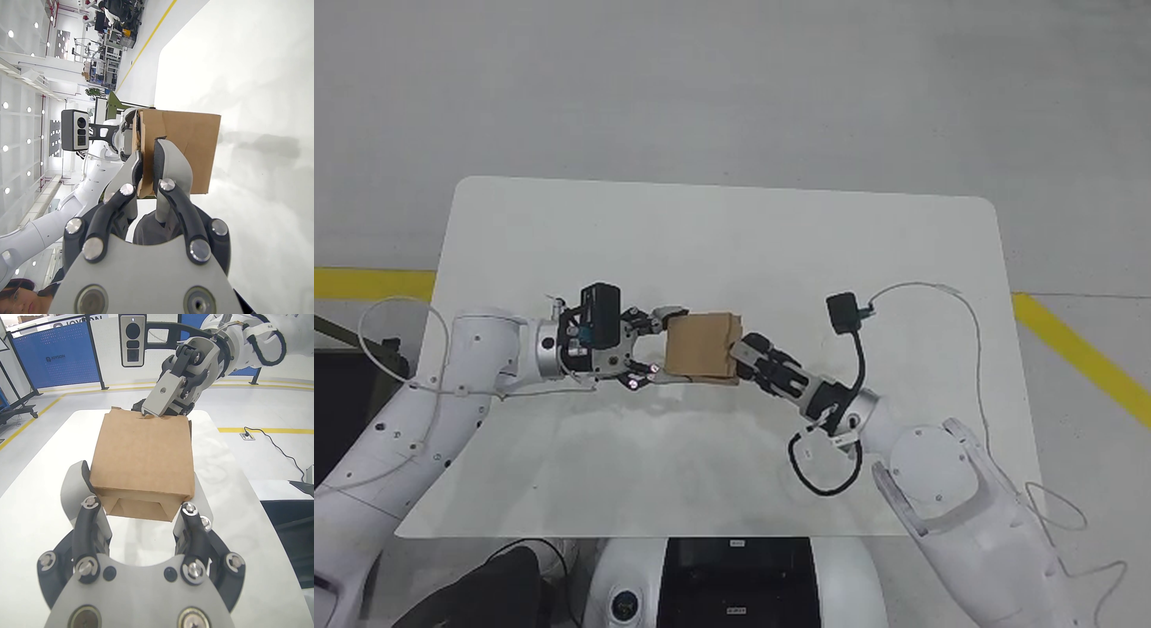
The depth at the spot at (249, 461) is 1.31 meters.
distance from the spot at (90, 523) to the carton at (144, 454) is roughly 0.06 meters
Of the two, the spot at (90, 523) and the spot at (128, 470), the farther is the spot at (128, 470).
From the look of it, the carton at (144, 454) is 0.11 meters from the camera.
The spot at (258, 463) lies at roughly 1.29 meters from the camera.
The spot at (99, 333) appears at a camera distance of 2.11 meters.
